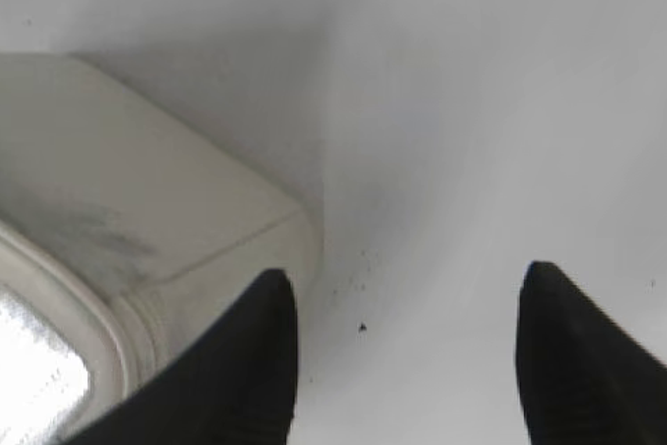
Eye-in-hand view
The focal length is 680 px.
27 centimeters forward along the gripper axis — would that still leave it short of the bag seen at (120, 192)? Answer: no
I need to line up with the bag seen at (120, 192). How far sideways in centimeters? Answer: Around 9.4 centimeters to the left.
